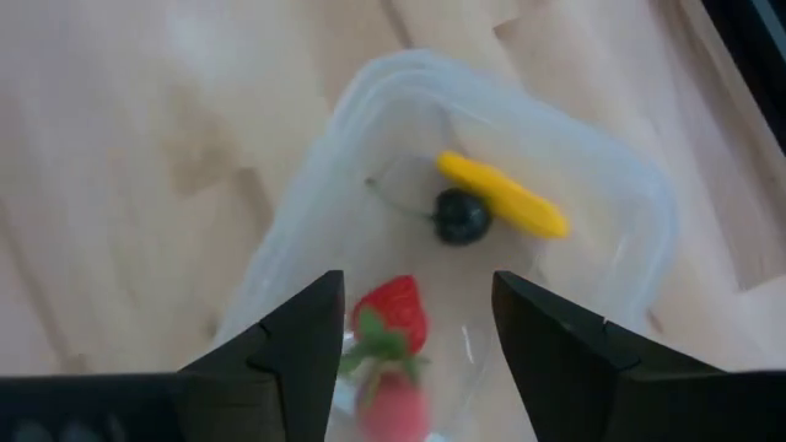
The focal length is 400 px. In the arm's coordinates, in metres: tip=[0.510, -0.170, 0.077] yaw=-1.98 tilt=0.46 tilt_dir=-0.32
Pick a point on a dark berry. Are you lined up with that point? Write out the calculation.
Dark berry: at (461, 220)
Where the gripper would land: (421, 274)
Error right in the image ≈ 0.016 m
Error up in the image ≈ 0.022 m
Image right, in the arm's axes = (cos(yaw), sin(yaw)) = (cos(-1.98), sin(-1.98)) = (-0.398, -0.917)
Image up, in the arm's axes = (-sin(yaw), cos(yaw)) = (0.917, -0.398)
Move = error right × image right + error up × image up = 0.016 × (-0.398, -0.917) + 0.022 × (0.917, -0.398) = (0.014, -0.023) m
Target = tip + move = (0.510, -0.170) + (0.014, -0.023) = (0.524, -0.193) m
Length of the move = √(0.014² + (-0.023)²) = 0.027 m
Lined up (within 0.02 m)? 0.027 ≥ 0.02, so no
